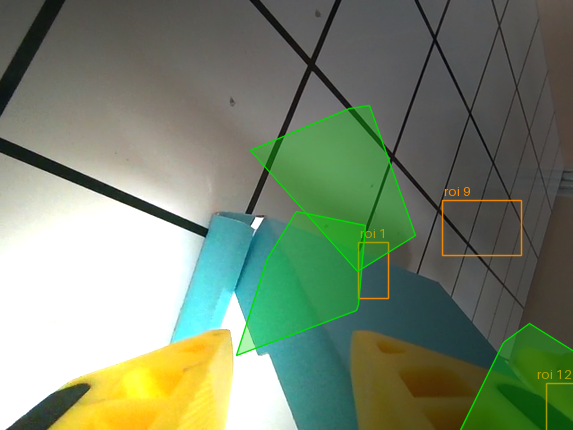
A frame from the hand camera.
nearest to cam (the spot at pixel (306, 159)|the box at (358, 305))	the box at (358, 305)
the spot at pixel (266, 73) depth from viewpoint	16.4 centimetres
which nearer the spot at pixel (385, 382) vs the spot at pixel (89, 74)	the spot at pixel (385, 382)
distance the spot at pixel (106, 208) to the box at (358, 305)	9.9 centimetres
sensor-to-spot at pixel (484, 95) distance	35.2 centimetres
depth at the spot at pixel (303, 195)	19.4 centimetres
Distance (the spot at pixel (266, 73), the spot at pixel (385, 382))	14.1 centimetres
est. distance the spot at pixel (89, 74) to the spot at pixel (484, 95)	36.4 centimetres
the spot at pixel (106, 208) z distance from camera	12.5 centimetres
